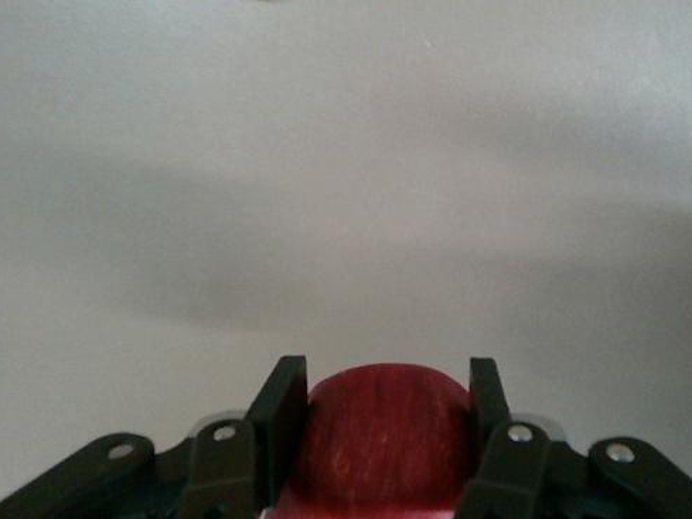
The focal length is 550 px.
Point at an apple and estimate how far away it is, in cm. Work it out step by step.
Position in the image: (381, 439)
Opposite edges: (302, 447), (474, 447)
Apparent size = 474 − 302 = 172 px
Real size ≈ 4.0 cm
Depth = focal length × real size ÷ apparent size = 550 × 4.0 ÷ 172 = 12.8 cm
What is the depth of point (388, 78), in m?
0.300
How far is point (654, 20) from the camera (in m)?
0.299
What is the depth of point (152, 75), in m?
0.295
